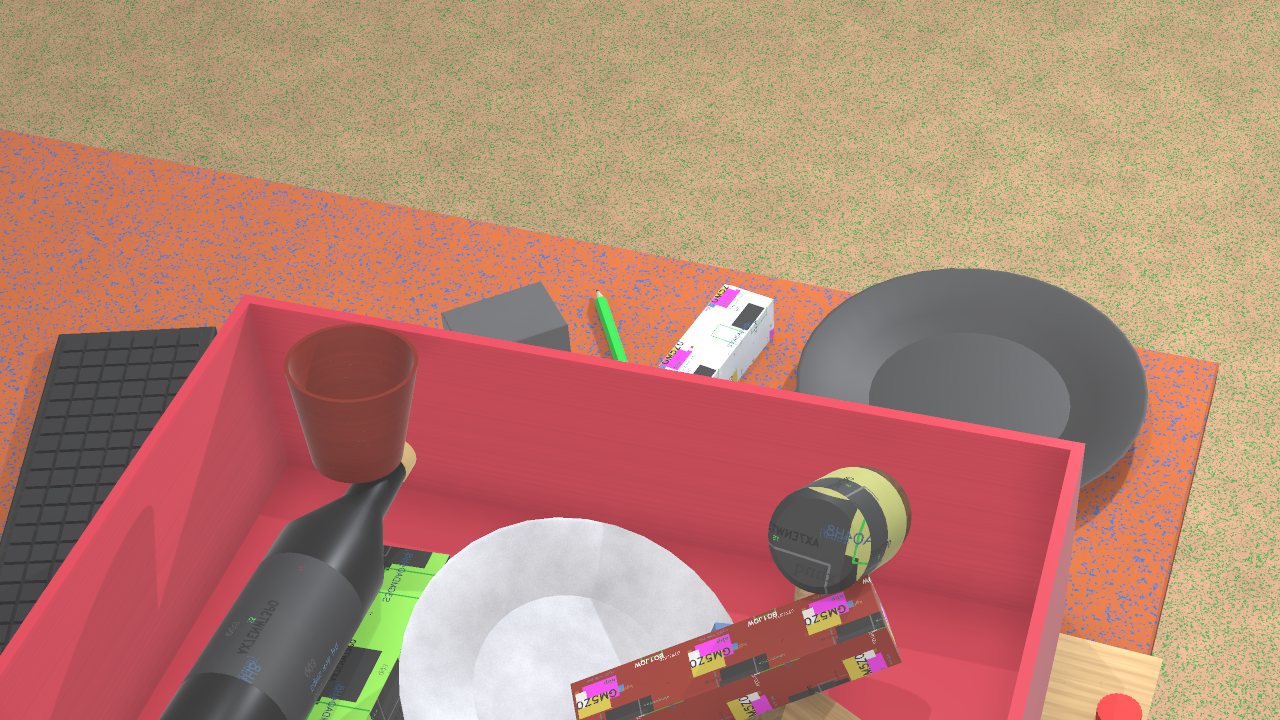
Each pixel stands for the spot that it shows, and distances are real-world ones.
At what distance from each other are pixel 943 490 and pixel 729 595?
0.18 meters

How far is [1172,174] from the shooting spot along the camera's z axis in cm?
276.5

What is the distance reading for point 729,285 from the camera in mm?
1678

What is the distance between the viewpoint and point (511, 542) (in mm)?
1373

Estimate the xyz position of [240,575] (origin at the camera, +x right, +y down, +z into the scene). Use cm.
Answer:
(-29.2, 15.7, 153.1)

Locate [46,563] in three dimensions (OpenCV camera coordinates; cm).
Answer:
(-43.4, 14.9, 153.1)

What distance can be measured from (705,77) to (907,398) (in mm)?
1432

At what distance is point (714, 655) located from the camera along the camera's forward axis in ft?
4.24

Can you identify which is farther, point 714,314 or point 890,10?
point 890,10

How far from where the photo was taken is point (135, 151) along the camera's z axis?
293.2cm

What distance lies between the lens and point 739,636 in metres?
1.29

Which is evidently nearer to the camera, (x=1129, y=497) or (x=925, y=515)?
(x=925, y=515)

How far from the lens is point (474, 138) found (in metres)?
2.91

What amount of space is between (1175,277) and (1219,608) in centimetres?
53.7

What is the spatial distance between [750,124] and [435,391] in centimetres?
147.2

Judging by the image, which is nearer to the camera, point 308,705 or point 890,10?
point 308,705

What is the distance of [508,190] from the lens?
9.253 ft
